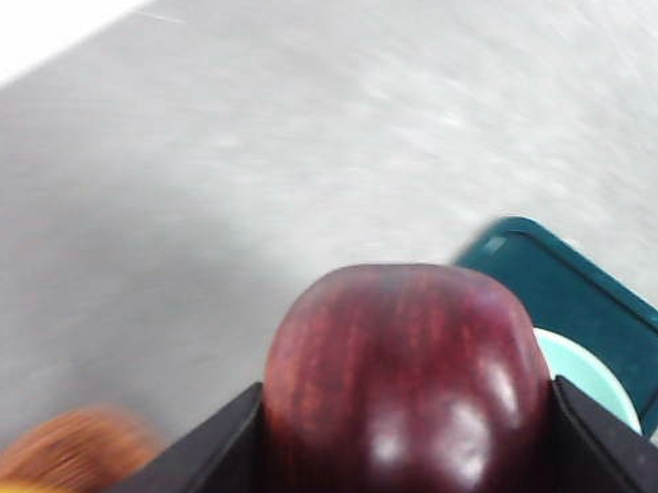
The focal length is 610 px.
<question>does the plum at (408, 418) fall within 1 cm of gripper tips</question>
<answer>no</answer>
